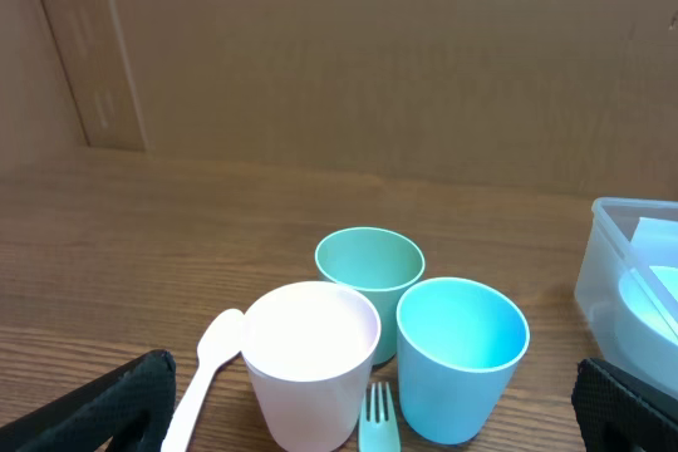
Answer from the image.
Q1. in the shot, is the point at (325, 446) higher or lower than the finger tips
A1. Lower.

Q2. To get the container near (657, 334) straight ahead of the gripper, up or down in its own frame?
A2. Down.

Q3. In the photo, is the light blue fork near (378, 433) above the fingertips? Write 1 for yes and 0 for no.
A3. 0.

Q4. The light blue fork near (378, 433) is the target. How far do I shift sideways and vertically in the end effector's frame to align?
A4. 1 mm to the right; 156 mm down.

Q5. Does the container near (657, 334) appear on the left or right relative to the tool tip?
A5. Right.

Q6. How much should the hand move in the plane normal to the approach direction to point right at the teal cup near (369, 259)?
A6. 6 mm to the left; 92 mm down.

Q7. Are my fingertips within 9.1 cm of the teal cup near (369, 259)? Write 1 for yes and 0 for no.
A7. 0

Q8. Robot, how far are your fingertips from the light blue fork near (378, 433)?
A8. 186 mm.

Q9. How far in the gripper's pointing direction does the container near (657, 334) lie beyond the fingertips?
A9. 123 mm.

